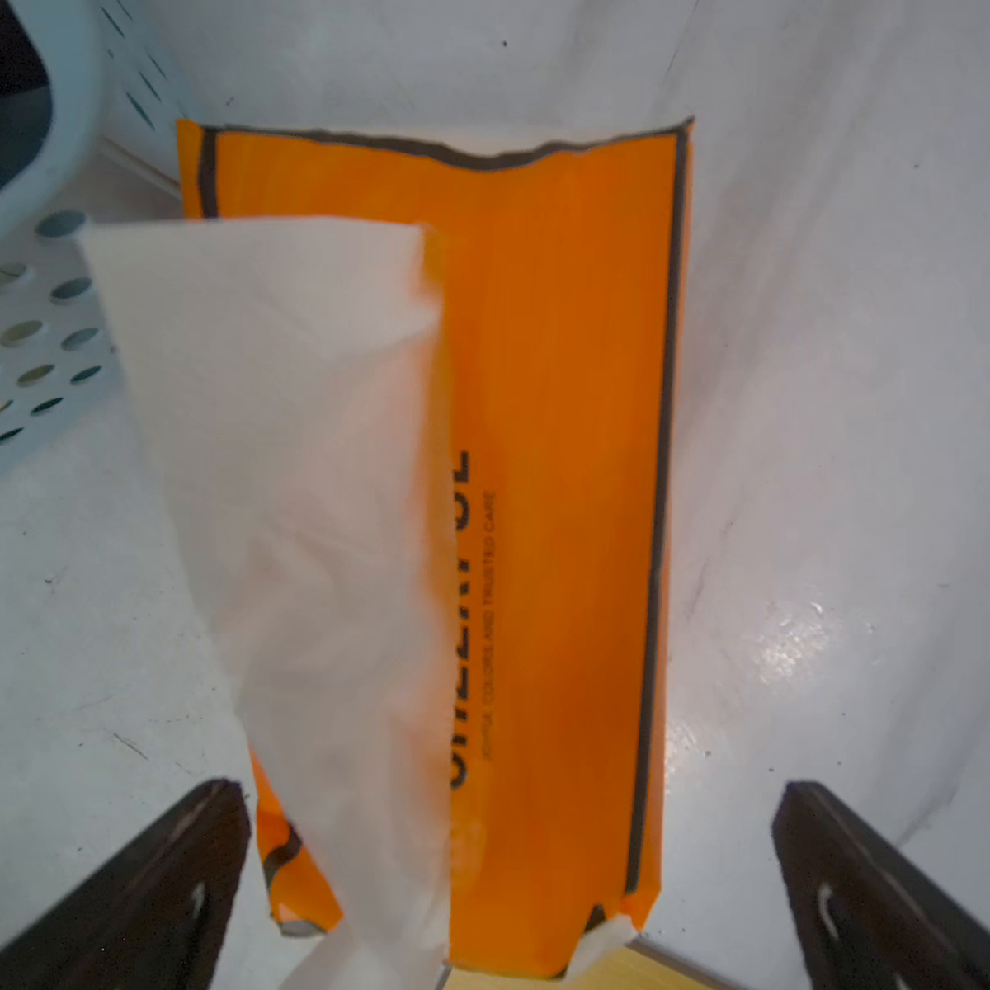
vertical offset of the orange pack near 565,412 from the tool axis in the gripper's own frame? Give it in m. Leave out the unit. Use signs: + is up.

+0.058

How far forward, along the gripper's axis, is the orange pack near 565,412 from the tips of the jaws? Give it in m. Leave out the unit.

0.026

